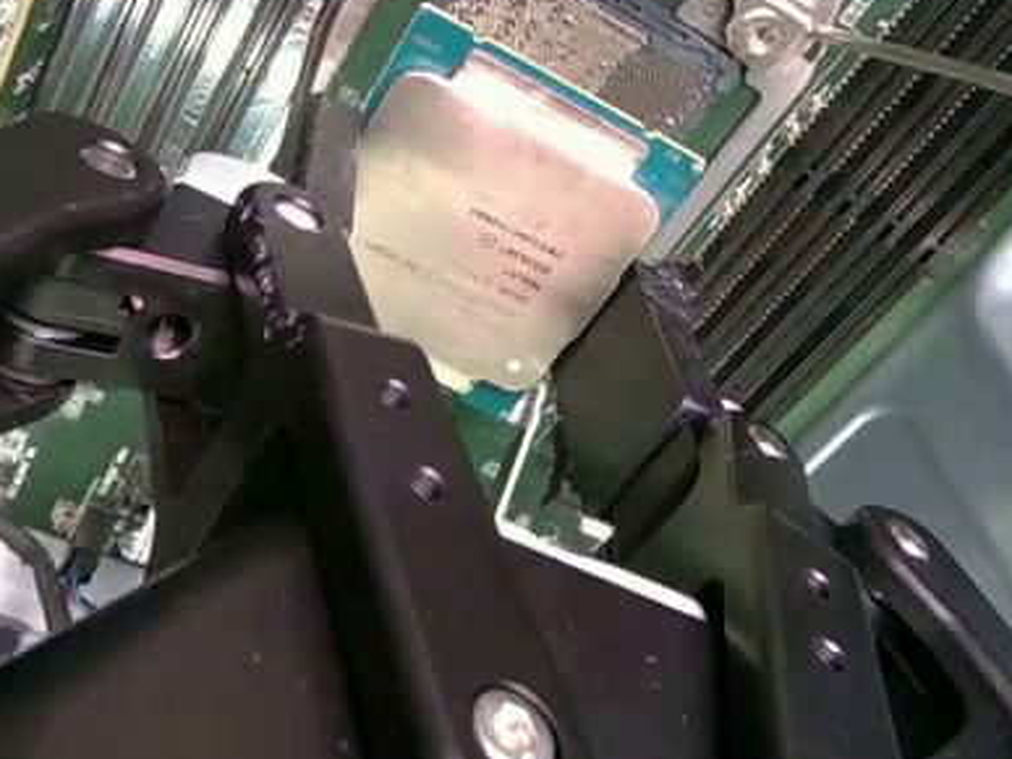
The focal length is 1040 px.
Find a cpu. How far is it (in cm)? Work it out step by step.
Location: (503, 229)
Edge pixels: (360, 146), (612, 290)
Apparent size = √((612 − 360)² + (290 − 146)²) = 290 px
Actual size ≈ 4.2 cm
Distance from the camera = focal length × actual size ÷ apparent size = 1040 × 4.2 ÷ 290 = 15.1 cm
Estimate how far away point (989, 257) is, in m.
0.196
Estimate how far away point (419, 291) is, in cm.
15.0
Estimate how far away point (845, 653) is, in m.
0.086
